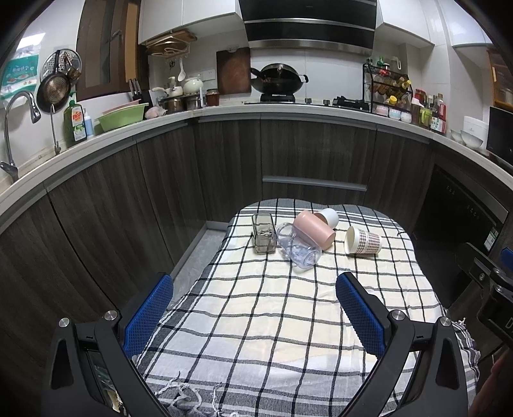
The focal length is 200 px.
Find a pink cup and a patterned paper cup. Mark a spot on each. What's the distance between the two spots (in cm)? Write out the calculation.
Pink cup: pixel (308, 223), depth ≈ 49.8 cm
Patterned paper cup: pixel (358, 241), depth ≈ 44.0 cm
Gap across the image ≈ 12.6 cm
Depth gap = 49.8 - 44.0 = 5.8 cm
Distance = √(gap across the image² + depth gap²) = √(12.6² + 5.8²) = 13.9 cm
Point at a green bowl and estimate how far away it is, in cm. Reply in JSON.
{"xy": [130, 114], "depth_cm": 80.6}
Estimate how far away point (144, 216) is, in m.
0.721
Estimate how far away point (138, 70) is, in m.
1.042
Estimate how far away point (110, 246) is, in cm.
53.9
